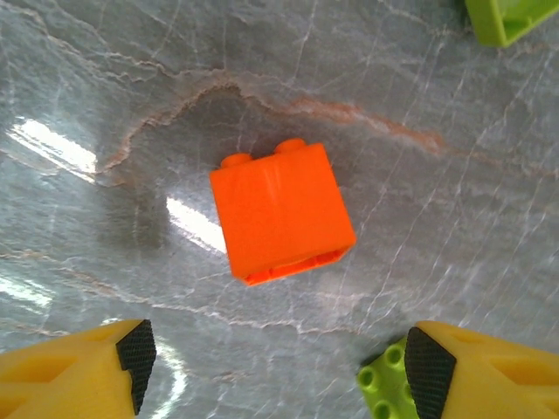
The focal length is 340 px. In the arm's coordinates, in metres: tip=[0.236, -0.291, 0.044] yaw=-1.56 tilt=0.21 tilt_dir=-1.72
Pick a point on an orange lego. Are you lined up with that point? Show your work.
Orange lego: pixel (281, 214)
Spot straight below the gripper: (266, 287)
Gap right in the picture: about 0.003 m
Gap up in the picture: about 0.033 m
Picture right, in the arm's axes = (cos(yaw), sin(yaw)) = (cos(-1.56), sin(-1.56)) = (0.011, -1.000)
Picture up, in the arm's axes = (-sin(yaw), cos(yaw)) = (1.000, 0.011)
Move = gap right * picture right + gap up * picture up = 0.003 * (0.011, -1.000) + 0.033 * (1.000, 0.011) = (0.033, -0.003) m
New position = tip + move = (0.236, -0.291) + (0.033, -0.003) = (0.269, -0.294) m
Length of the move = sqrt(0.033^2 + (-0.003)^2) = 0.033 m
Lined up (within 0.02 m)? 0.033 >= 0.02, so no
